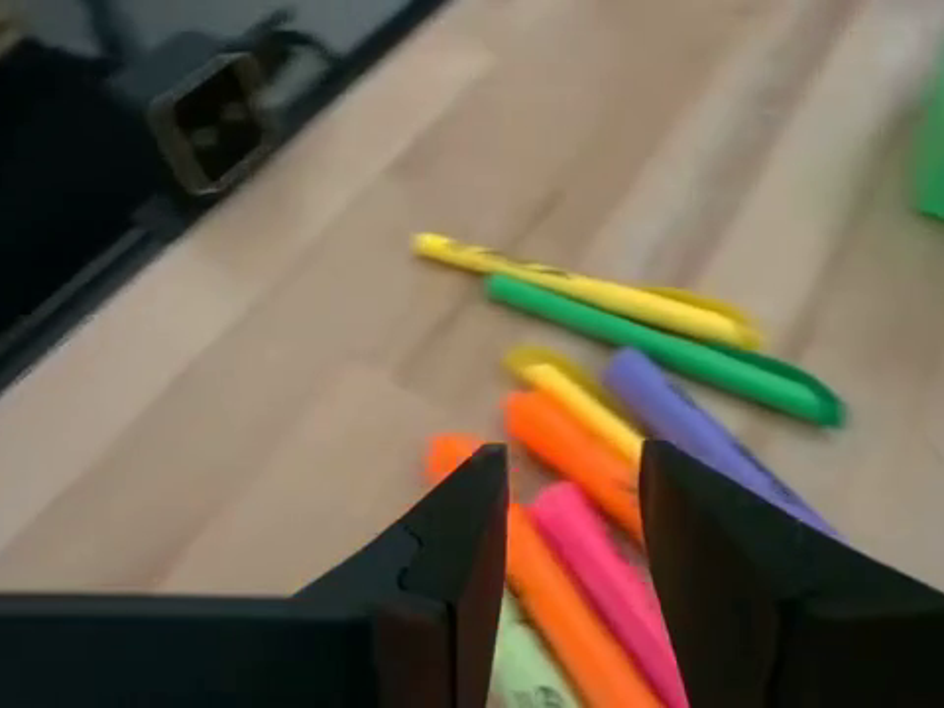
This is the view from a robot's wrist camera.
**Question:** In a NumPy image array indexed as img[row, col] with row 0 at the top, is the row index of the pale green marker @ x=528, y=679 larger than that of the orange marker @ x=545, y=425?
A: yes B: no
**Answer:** A

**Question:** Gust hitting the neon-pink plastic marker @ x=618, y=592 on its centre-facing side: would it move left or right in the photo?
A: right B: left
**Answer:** A

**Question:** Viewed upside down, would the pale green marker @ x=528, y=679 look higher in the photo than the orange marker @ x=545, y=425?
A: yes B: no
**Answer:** A

